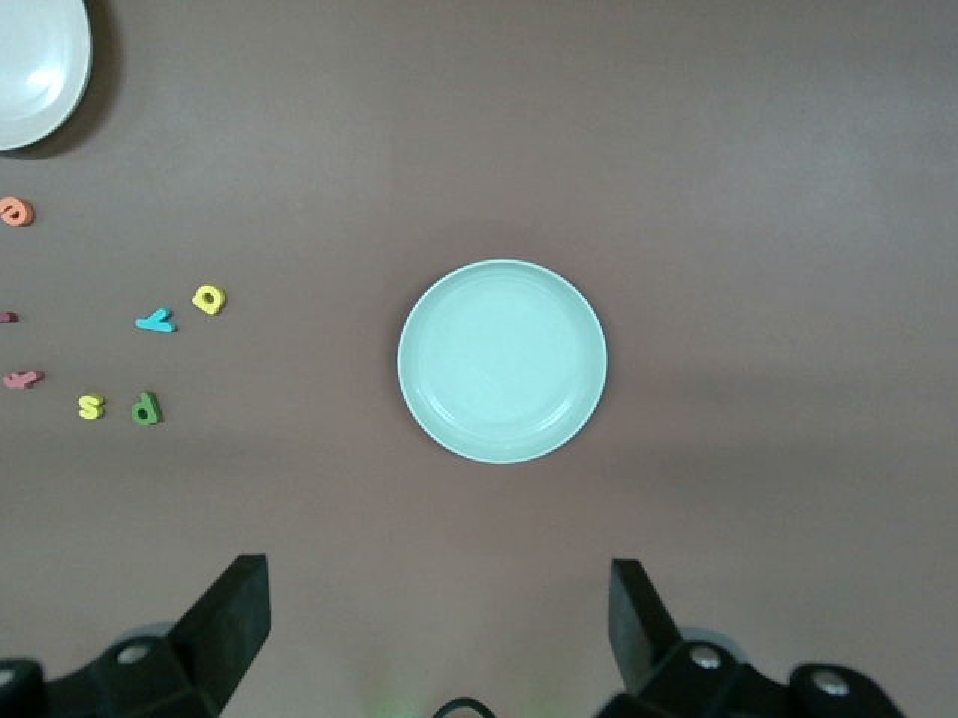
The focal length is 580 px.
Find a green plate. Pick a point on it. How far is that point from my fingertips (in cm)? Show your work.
Where the fingertips would meet: pixel (444, 572), depth ≈ 16.4 cm
Green plate: pixel (502, 361), depth ≈ 57.0 cm
Ahead = object depth − fingertip depth = 57.0 − 16.4 = 40.6 cm
Right of the fingertips ≈ 3.0 cm
Down from the fingertips ≈ -6.0 cm
Distance = √(ahead² + right² + down²) = √(40.6² + 3.0² + (-6.0)²) = 41.2 cm
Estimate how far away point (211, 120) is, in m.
0.527
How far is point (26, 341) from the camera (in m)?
0.571
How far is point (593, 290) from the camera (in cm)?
55.8
